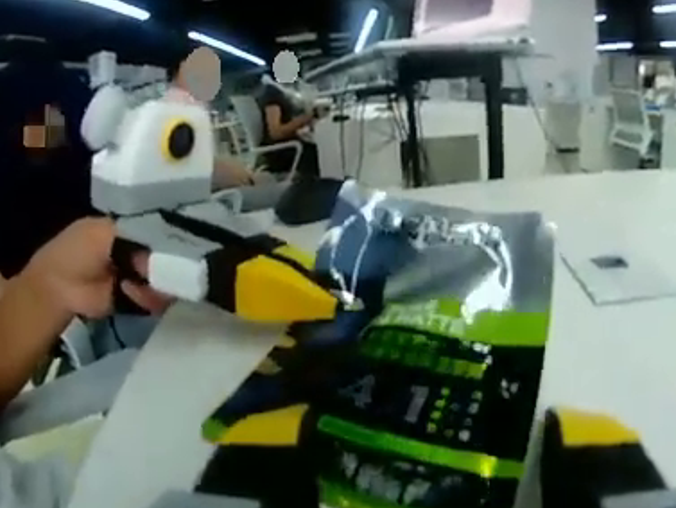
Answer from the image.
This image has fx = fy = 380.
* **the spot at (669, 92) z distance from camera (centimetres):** 320.7
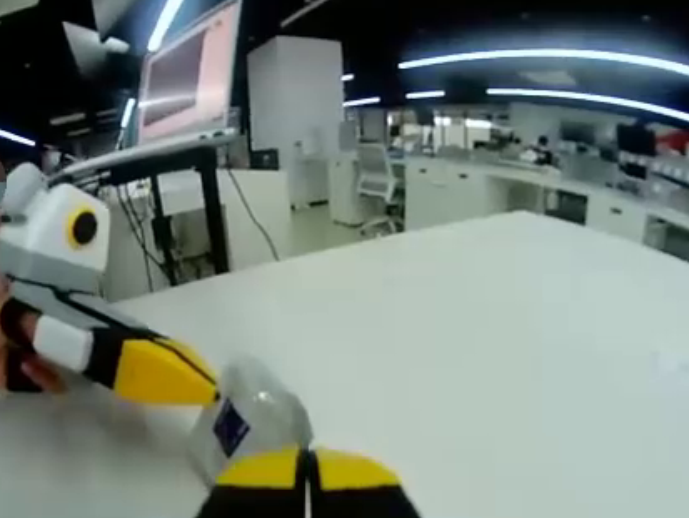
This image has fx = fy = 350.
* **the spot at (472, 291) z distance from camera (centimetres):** 37.2
